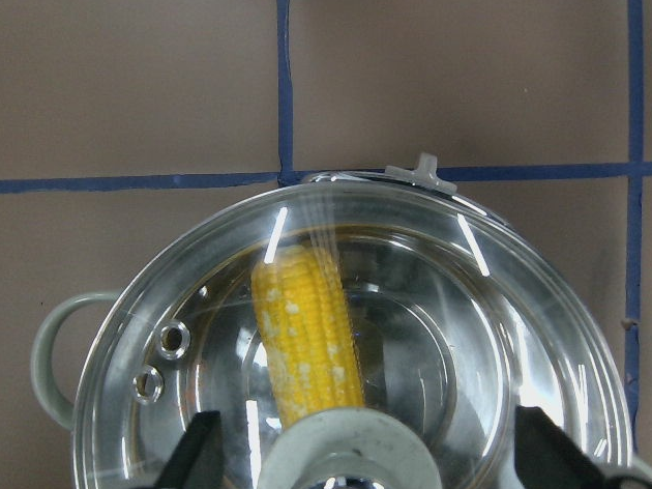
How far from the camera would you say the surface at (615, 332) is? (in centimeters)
32.9 cm
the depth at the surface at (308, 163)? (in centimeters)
33.7 cm
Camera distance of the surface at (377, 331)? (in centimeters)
30.0 cm
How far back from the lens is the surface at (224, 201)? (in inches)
13.5 in
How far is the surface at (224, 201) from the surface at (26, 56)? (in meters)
0.178 m
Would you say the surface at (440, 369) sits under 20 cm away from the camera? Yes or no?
No
